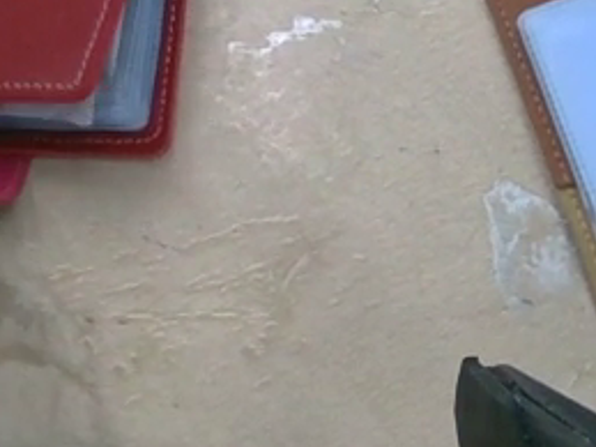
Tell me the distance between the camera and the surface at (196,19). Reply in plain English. I'd estimate 271 mm.
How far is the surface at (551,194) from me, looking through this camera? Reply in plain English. 246 mm, roughly.
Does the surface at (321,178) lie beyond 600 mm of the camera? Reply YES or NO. NO.
